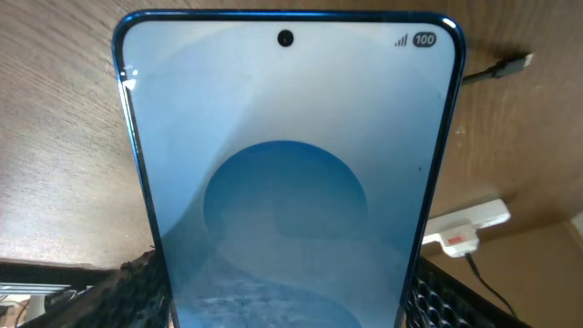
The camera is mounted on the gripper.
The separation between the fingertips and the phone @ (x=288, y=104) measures 5.5cm.
